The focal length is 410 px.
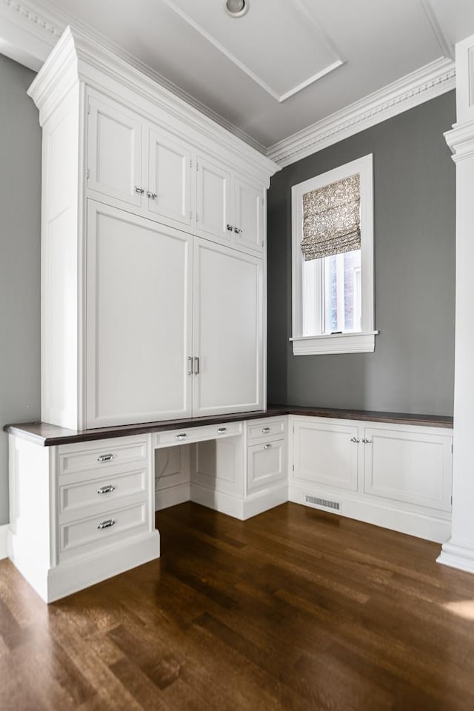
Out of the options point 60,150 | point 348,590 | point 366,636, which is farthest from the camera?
point 60,150

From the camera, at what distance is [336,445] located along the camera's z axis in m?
3.17

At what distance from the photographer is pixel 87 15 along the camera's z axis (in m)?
2.59

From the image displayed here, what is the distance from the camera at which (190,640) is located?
1675 millimetres

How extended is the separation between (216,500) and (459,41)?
3.55 metres

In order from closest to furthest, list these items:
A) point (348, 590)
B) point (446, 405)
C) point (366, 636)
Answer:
point (366, 636) < point (348, 590) < point (446, 405)

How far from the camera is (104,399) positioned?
2.34m

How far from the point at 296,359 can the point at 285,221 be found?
138 centimetres

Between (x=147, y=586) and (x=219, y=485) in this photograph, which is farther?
(x=219, y=485)

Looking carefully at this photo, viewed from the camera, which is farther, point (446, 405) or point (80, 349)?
point (446, 405)

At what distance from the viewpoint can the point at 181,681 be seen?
1.46 m

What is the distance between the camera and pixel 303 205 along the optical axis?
12.8 ft

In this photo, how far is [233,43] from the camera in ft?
9.24

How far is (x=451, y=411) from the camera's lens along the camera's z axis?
2.92m

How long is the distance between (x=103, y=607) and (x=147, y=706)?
661 millimetres

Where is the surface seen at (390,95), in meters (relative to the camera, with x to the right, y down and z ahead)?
(1.22, -2.06, 3.24)

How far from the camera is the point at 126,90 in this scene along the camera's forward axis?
2449 millimetres

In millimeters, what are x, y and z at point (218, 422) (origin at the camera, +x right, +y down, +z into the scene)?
(-130, 460, 2809)

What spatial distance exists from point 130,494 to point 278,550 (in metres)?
0.96

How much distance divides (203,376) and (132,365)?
58 cm

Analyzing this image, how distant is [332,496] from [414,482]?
2.17ft

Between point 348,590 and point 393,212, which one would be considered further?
point 393,212

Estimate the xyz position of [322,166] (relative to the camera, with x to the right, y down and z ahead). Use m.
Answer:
(0.79, -1.74, 3.76)
